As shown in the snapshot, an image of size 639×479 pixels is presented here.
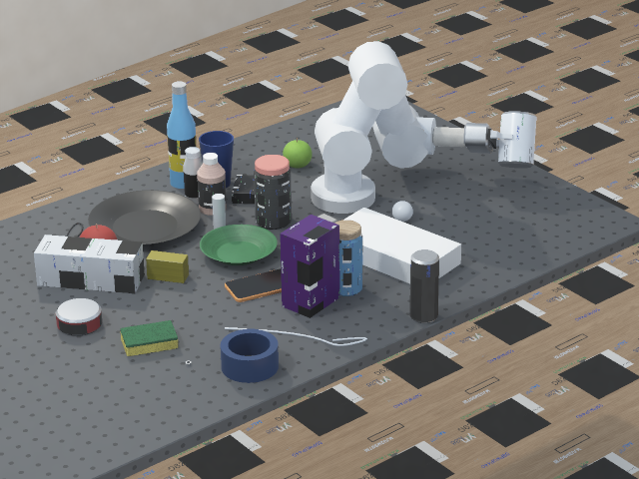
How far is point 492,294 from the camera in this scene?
136.61 inches

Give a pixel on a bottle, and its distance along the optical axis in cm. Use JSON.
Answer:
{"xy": [179, 134], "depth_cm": 379.5}

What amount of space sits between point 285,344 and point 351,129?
560mm

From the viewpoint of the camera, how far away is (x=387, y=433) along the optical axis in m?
4.577

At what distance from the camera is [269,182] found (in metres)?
3.641

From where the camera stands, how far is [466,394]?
15.497 feet

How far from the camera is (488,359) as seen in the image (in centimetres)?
486.5

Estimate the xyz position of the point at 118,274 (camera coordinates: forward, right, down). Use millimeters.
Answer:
(3472, -386, 68)

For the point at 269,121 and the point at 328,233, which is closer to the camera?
the point at 328,233

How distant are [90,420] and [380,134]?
102.0cm

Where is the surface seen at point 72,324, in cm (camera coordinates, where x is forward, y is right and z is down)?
(334.3, -45.7, 15.8)

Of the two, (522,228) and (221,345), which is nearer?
(221,345)

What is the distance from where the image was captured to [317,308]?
11.194ft

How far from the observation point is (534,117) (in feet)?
12.413

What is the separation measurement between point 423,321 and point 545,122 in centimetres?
285.5

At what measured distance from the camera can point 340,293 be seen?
346.3 cm

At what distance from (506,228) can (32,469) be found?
3.857 feet

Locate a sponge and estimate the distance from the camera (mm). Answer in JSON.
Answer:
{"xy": [149, 338], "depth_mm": 3302}

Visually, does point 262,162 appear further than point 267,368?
Yes
